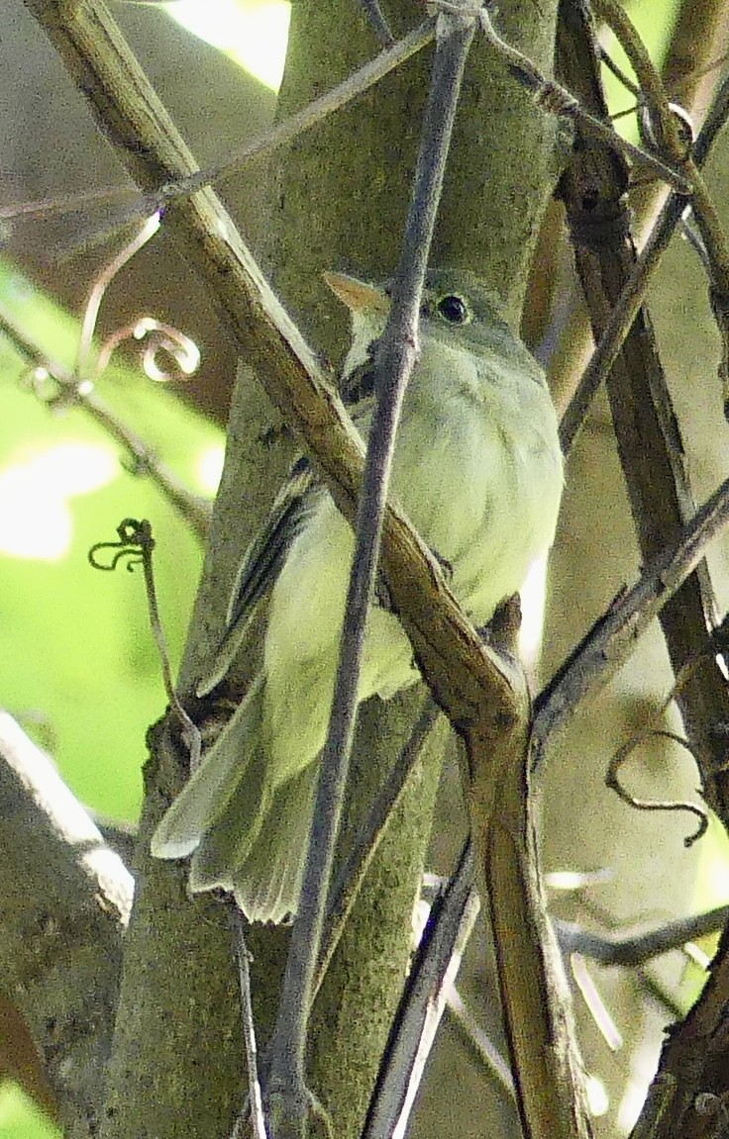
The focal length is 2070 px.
Query: Tell me the width of the bird at (307, 570) in the real world.
Result: 52 mm.
Query: Find the true width of the thin dry stick at (372, 837).
Result: 4 mm.
Query: From this vantage point, how far off is the bird at (307, 570)?
Result: 442 mm.
